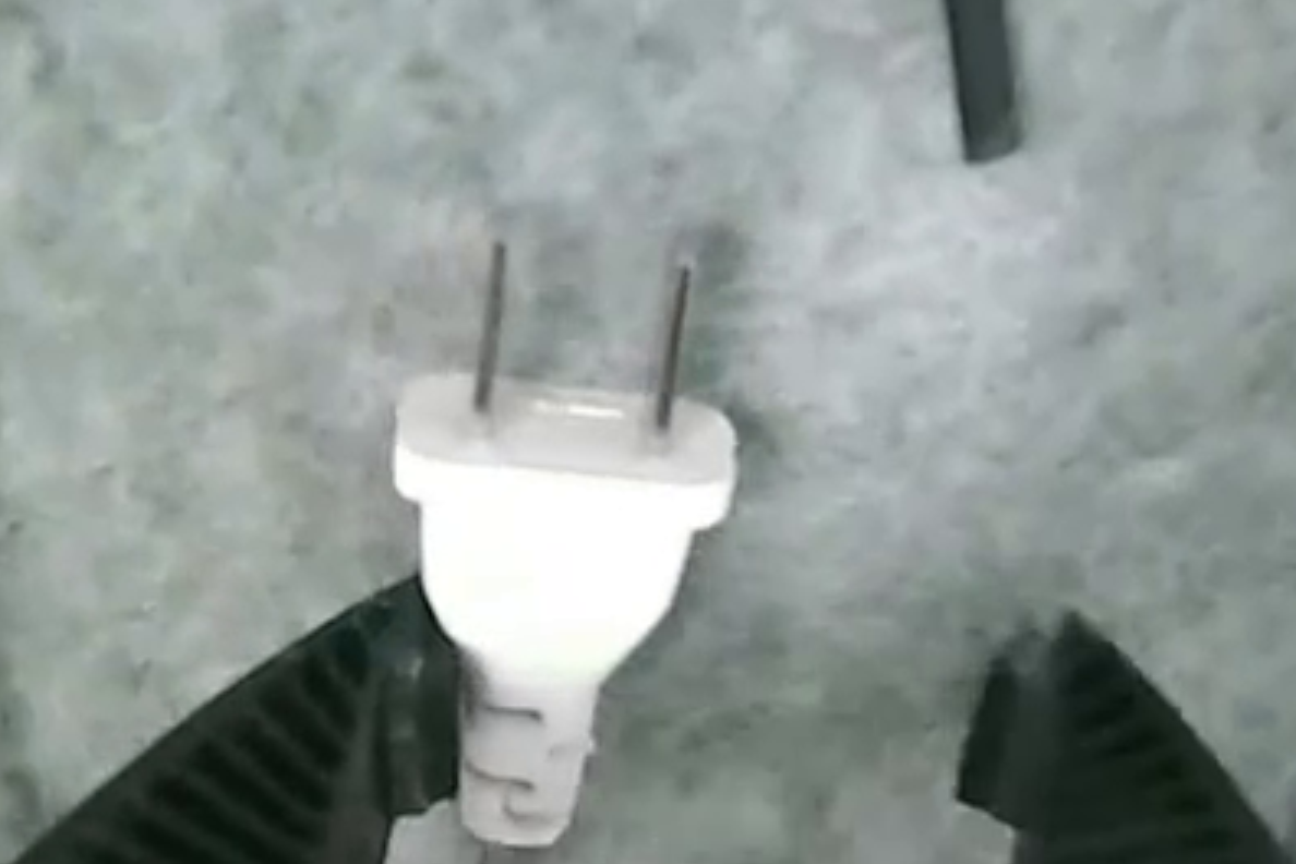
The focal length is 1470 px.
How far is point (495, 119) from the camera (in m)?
0.108
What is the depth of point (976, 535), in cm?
12.4
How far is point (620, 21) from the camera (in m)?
0.105
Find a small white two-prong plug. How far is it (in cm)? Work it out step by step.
Pixel: (561, 508)
Endpoints: (420, 546), (692, 546)
Span in pixels = 692 - 420 = 272 px
Real span ≈ 2.0 cm
Distance from the camera = focal length · real span / span in pixels = 1470 · 2.0 / 272 = 10.8 cm
